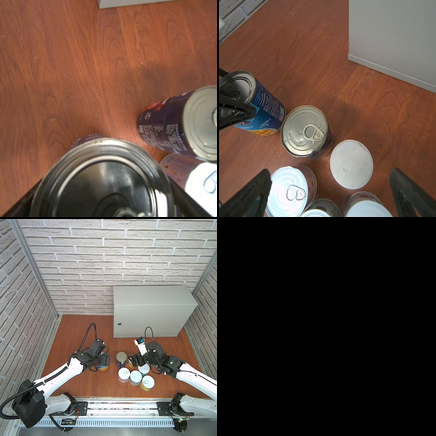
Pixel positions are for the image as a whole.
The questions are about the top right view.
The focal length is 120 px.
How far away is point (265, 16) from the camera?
1.640 ft

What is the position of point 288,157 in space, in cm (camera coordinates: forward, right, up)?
(28.2, -8.9, -10.5)

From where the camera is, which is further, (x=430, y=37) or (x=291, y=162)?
(x=291, y=162)

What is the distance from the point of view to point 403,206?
0.080 m

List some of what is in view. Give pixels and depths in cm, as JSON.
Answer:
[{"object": "blue can", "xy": [268, 110], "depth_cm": 23.1}, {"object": "dark can", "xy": [304, 129], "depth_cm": 18.6}]

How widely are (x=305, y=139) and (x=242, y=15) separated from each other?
68.8 centimetres

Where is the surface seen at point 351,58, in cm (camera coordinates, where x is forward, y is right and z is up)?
(34.0, 6.8, 13.2)

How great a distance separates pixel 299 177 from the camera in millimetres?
205

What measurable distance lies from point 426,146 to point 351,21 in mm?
287

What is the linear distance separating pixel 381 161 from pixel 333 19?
44.6 centimetres

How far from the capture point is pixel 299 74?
362 millimetres

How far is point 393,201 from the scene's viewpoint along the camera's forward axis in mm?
223

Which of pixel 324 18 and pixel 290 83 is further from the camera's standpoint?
pixel 324 18

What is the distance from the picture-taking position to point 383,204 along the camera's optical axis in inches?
8.79

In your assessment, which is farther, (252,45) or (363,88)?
(252,45)

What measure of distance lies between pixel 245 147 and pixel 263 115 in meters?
0.144

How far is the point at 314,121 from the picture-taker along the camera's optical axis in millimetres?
188

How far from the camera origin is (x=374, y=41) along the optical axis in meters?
0.259
